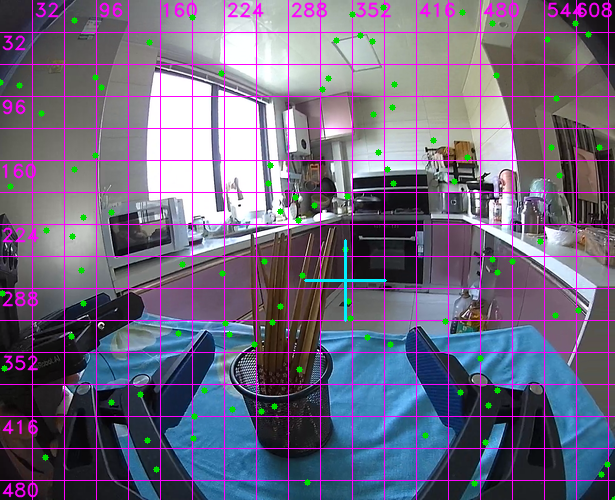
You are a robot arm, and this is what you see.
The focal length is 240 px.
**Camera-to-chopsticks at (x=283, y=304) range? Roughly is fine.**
Judging by eye, the chopsticks at (x=283, y=304) are 23 cm from the camera.

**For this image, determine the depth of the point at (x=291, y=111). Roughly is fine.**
In camera coordinates, the point at (x=291, y=111) has a depth of 220 cm.

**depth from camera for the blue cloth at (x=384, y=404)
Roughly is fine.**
The blue cloth at (x=384, y=404) has a depth from the camera of 23 cm.

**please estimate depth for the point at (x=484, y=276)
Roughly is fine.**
From the viewpoint of this photo, the point at (x=484, y=276) is 125 cm away.

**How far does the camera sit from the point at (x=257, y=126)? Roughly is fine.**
Along the camera's viewing axis, the point at (x=257, y=126) is 218 cm out.

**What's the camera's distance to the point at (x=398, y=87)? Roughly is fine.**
The point at (x=398, y=87) lies at roughly 194 cm from the camera.

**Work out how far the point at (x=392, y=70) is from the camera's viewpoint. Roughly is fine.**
The z-distance from the camera to the point at (x=392, y=70) is 161 cm.

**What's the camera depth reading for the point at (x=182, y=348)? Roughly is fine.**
The estimated depth of the point at (x=182, y=348) from the camera is 36 cm.

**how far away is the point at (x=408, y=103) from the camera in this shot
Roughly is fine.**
Measured from the camera, the point at (x=408, y=103) is 208 cm away.

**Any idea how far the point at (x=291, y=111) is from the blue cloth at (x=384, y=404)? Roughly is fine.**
The estimated distance from the blue cloth at (x=384, y=404) to the point at (x=291, y=111) is 273 cm.

